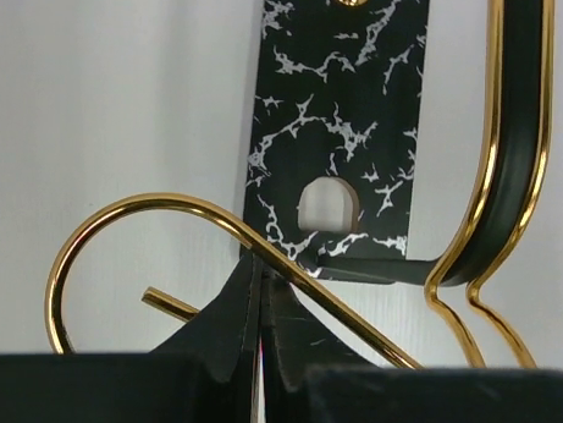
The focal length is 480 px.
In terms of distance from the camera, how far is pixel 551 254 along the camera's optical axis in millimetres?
446

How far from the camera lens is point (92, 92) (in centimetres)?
38.8

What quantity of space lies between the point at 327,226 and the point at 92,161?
20.4cm

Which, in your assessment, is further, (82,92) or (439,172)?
(439,172)

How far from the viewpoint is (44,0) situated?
383 millimetres

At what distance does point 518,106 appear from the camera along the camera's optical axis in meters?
0.15

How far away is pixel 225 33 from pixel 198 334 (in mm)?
363

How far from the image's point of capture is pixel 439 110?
42.9cm

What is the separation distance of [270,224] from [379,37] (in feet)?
0.59

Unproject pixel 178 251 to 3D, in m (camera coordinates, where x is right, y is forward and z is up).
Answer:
(-0.087, 0.399, -0.033)

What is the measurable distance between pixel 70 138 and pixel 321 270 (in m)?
0.24

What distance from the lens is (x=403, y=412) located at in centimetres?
3.2

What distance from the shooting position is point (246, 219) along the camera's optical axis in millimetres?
389

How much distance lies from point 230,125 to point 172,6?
0.364 ft

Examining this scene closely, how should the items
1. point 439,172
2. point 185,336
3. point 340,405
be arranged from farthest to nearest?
1. point 439,172
2. point 185,336
3. point 340,405

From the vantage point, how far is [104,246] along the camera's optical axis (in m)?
0.39

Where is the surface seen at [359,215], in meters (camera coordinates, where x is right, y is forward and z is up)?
(0.065, 0.402, -0.004)

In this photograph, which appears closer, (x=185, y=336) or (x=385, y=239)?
(x=185, y=336)

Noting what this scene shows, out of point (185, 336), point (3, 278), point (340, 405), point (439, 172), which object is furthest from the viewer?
point (439, 172)

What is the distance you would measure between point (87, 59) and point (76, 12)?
0.04 metres

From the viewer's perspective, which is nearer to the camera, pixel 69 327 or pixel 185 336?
pixel 185 336

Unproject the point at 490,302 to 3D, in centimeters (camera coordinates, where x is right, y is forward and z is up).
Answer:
(18.8, 43.8, -8.2)

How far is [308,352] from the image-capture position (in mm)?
79
